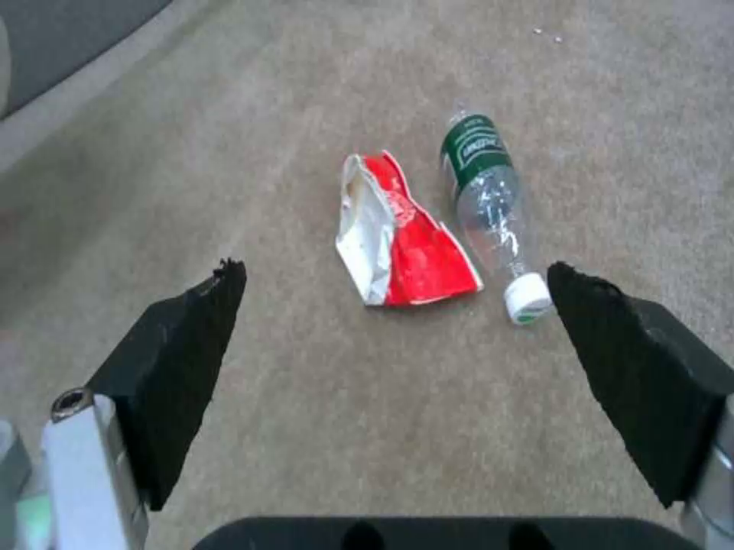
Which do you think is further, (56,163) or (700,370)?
(56,163)

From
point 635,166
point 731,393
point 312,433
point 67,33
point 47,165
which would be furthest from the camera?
point 67,33

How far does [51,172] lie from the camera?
1.550 feet

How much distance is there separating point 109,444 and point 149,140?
510mm

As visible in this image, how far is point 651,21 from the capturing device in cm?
49.7

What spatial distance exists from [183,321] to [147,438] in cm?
2.2

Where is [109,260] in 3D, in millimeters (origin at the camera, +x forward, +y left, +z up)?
(389, 271, 12)

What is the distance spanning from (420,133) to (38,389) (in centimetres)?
41.8

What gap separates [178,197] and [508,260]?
0.359m

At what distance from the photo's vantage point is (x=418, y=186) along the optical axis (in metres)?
0.396

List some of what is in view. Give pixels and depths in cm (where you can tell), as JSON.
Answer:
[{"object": "clear green-labelled bottle", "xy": [485, 194]}, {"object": "crushed red-and-white pack", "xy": [404, 252], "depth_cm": 30.7}]

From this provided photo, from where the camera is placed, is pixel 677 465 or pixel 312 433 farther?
pixel 312 433

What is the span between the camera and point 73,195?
447 mm

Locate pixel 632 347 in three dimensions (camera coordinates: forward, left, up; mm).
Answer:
(86, -62, -13)

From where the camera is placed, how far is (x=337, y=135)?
0.451 metres

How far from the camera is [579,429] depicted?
26.1 centimetres

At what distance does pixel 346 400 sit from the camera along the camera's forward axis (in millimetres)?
289

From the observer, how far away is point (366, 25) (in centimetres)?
57.5
